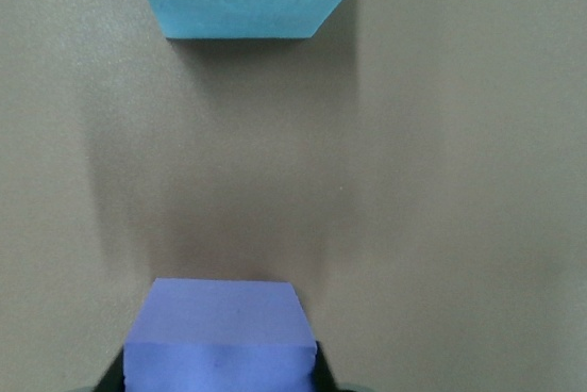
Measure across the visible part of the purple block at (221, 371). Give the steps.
Real size ≈ 5.6 cm
Edges: (124, 370), (309, 373)
Size in pixels = sqrt((309 - 124)^2 + (373 - 370)^2) = 185 px
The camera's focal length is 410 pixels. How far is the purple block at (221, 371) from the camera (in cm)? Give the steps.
Depth = focal length * real size / size in pixels = 410 * 5.6 / 185 = 12.4 cm
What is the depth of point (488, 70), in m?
0.173
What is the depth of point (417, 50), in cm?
17.0
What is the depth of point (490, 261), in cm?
18.8
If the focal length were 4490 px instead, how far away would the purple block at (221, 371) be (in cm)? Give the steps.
Depth = focal length * real size / size in pixels = 4490 * 5.6 / 185 = 135.9 cm
